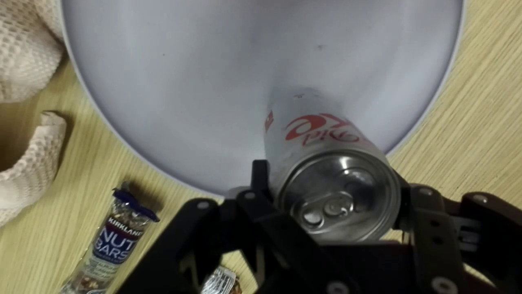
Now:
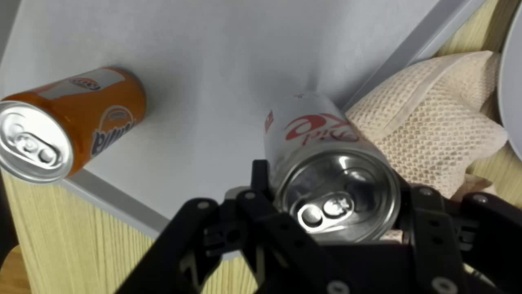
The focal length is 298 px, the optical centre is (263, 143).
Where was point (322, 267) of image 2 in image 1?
on the gripper
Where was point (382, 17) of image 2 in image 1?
out of view
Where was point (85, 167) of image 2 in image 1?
out of view
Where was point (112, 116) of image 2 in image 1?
out of view
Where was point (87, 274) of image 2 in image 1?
out of view
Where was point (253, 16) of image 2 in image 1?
out of view
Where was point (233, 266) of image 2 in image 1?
out of view
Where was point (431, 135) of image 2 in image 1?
out of view
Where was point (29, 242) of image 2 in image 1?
out of view
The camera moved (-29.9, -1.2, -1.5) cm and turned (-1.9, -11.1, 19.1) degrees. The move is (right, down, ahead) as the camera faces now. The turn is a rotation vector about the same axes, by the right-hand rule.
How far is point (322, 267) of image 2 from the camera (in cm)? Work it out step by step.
Same point in image 1: it moves with the camera, so can't triangulate
Estimated depth ≈ 7.5 cm
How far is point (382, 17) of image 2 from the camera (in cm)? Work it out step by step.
Same point in image 1: out of view, so can't triangulate
Estimated depth ≈ 22.9 cm
